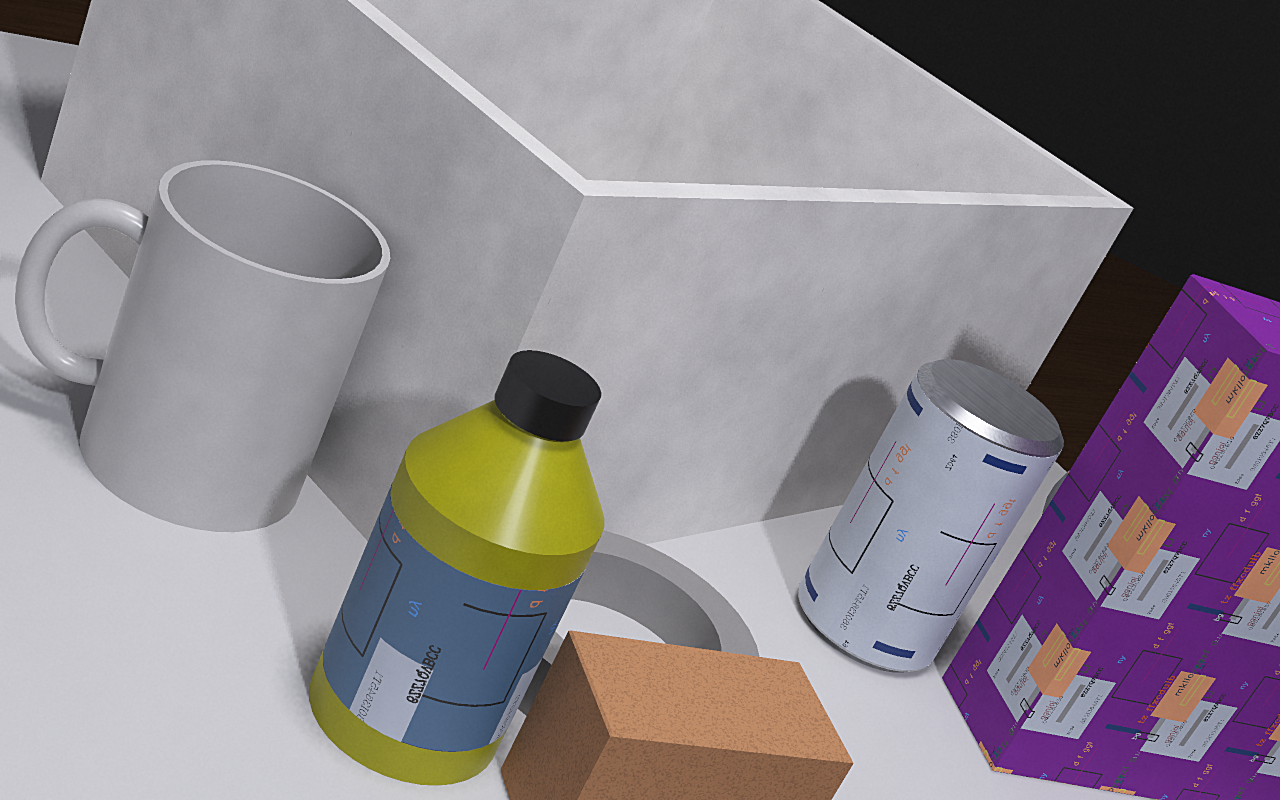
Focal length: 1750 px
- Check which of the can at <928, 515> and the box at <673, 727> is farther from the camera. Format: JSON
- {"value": "can"}
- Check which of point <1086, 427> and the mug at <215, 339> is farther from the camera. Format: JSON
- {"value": "point <1086, 427>"}
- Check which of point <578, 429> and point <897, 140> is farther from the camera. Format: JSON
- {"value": "point <897, 140>"}
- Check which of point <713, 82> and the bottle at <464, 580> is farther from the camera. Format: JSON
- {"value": "point <713, 82>"}
